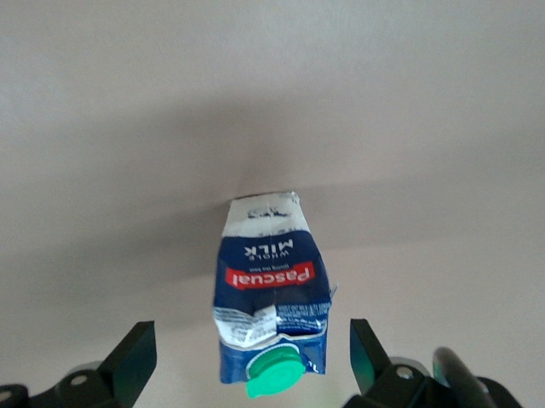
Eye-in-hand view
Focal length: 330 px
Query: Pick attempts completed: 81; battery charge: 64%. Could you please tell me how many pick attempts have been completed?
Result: 81 pick attempts have been completed.
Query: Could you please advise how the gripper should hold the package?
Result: Gently by its sides, without squeezing hard.
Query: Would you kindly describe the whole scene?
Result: A blue and white milk carton with a green cap and a red brand label sits on a plain, pale surface. Dark gripper fingers reach in from the lower left and right corners, and soft shadows fall across the surface.
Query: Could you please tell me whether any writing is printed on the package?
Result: Yes, there is.
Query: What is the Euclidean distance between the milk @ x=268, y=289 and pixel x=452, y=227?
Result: approx. 0.281 meters
